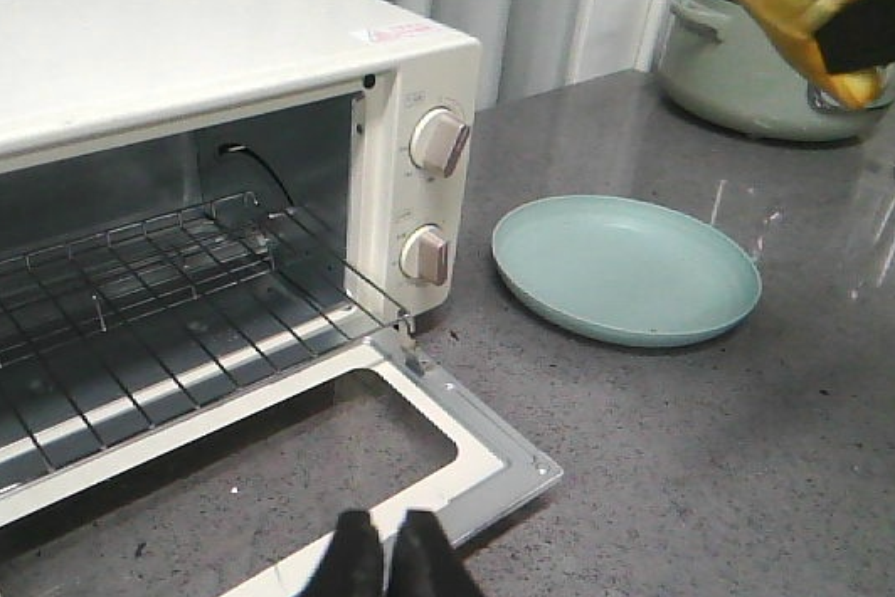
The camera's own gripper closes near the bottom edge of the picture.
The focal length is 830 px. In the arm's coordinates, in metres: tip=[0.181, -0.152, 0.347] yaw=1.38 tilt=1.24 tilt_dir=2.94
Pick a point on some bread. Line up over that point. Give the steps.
Bread: at (811, 9)
Spot straight below the gripper: below the image
Gap right in the image ≈ 0.177 m
Gap up in the image ≈ 0.289 m
Image right, in the arm's axes = (cos(yaw), sin(yaw)) = (cos(1.38), sin(1.38)) = (0.190, 0.982)
Image up, in the arm's axes = (-sin(yaw), cos(yaw)) = (-0.982, 0.190)
Move = gap right × image right + gap up × image up = 0.177 × (0.190, 0.982) + 0.289 × (-0.982, 0.190) = (-0.250, 0.229) m
New position = tip + move = (0.181, -0.152) + (-0.250, 0.229) = (-0.069, 0.077) m
Distance to move = √((-0.250)² + 0.229²) = 0.339 m
Already lined up (within 0.02 m)? 0.339 ≥ 0.02, so no
